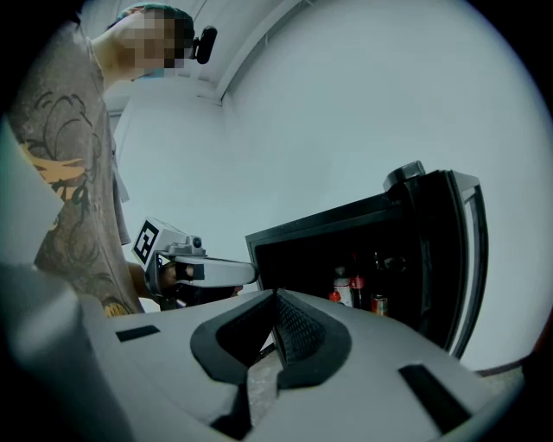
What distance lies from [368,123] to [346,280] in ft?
2.136

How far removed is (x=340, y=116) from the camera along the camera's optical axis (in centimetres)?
48.4

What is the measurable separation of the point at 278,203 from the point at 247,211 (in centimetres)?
32.5

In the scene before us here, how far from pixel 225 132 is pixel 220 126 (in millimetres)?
91

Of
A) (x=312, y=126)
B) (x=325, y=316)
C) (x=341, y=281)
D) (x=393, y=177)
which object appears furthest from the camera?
(x=312, y=126)

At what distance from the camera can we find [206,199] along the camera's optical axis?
909mm

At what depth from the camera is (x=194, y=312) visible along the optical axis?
0.197 ft

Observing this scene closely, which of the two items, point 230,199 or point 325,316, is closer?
point 325,316

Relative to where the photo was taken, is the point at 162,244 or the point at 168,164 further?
the point at 168,164

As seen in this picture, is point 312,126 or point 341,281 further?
point 312,126

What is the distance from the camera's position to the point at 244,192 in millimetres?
1022

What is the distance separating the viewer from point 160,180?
2.359 feet

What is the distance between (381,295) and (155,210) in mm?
1203

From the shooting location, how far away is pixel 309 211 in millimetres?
667

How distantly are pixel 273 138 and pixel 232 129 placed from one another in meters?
0.631

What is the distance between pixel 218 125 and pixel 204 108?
0.962ft

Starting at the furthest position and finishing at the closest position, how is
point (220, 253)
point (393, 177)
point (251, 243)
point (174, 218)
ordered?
point (220, 253), point (174, 218), point (251, 243), point (393, 177)

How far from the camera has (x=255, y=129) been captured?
0.876 metres

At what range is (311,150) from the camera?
61.9 cm

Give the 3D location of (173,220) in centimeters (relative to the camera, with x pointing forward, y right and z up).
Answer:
(74.2, -69.2, 0.8)

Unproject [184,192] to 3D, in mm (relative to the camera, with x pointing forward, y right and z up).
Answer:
(820, -666, 215)

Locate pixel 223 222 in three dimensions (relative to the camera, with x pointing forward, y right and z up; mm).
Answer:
(959, -408, -5)

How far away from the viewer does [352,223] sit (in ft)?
0.531
